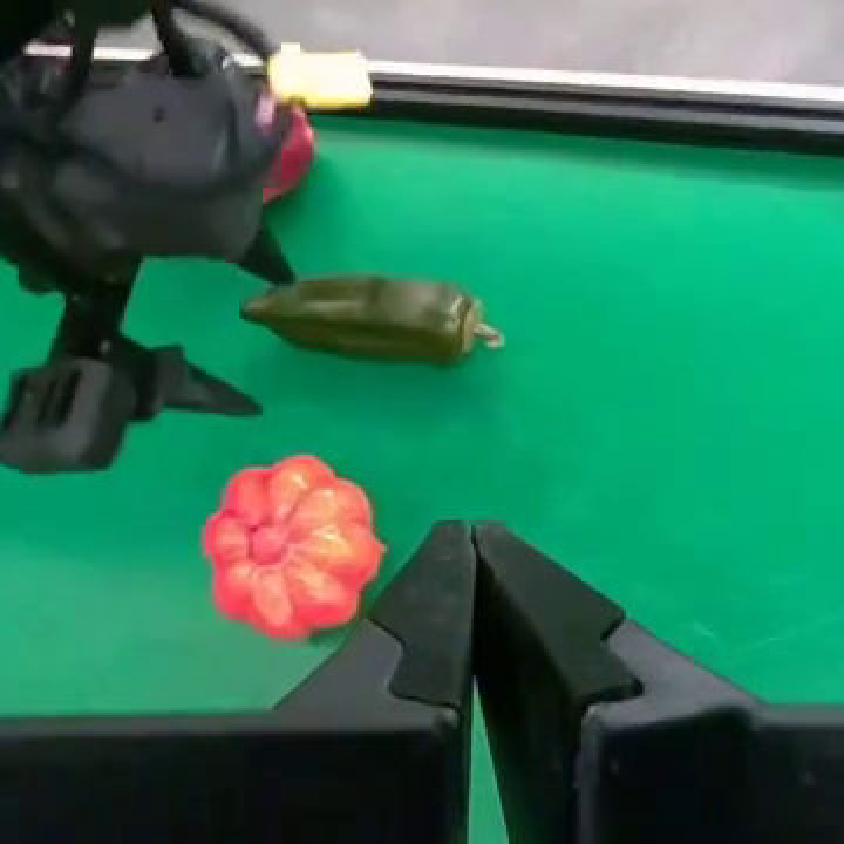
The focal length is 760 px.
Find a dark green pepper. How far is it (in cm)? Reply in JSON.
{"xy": [364, 317], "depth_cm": 38.6}
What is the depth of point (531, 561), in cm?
9.1
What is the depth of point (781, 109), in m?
0.386
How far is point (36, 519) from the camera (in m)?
0.446
